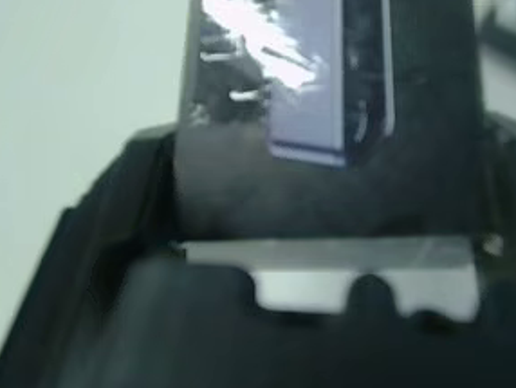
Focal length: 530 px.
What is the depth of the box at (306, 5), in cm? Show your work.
Actual size ≈ 5.5 cm
Endpoints: (192, 8), (469, 2)
Size in the image = sqrt((469 - 192)^2 + (8 - 2)^2) = 277 px
Depth = focal length * actual size / size in the image = 530 * 5.5 / 277 = 10.5 cm
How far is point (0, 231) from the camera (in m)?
0.219
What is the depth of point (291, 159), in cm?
9.5
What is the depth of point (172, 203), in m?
0.094
